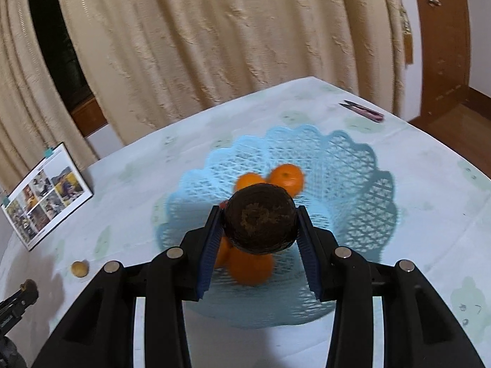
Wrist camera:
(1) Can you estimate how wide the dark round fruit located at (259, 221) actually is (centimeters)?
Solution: 3.8cm
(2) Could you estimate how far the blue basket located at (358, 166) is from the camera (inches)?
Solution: 7.6in
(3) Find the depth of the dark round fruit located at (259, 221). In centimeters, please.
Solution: 10.5cm
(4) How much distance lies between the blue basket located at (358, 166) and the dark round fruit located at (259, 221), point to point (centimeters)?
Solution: 13.4cm
